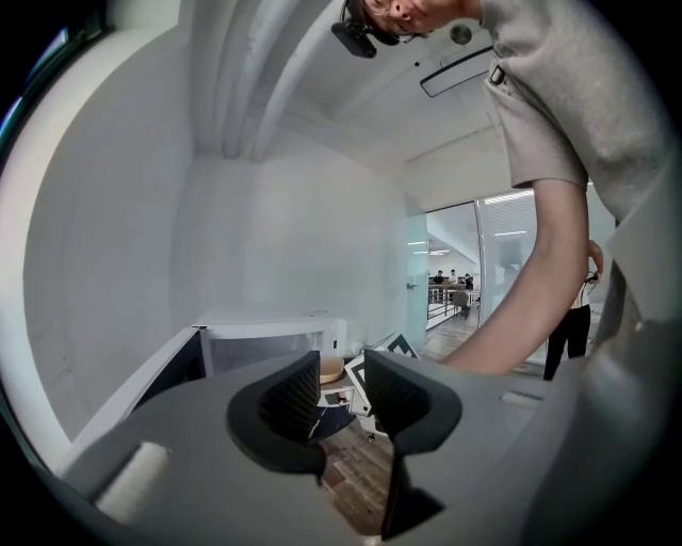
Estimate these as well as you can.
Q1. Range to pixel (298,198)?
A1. Estimated at 129.9 cm.

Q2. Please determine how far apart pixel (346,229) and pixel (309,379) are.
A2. Straight line: 157.6 cm.

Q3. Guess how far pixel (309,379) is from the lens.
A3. 8.9 cm or so.

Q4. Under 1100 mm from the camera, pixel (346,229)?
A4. Nope

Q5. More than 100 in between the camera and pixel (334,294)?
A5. Nope

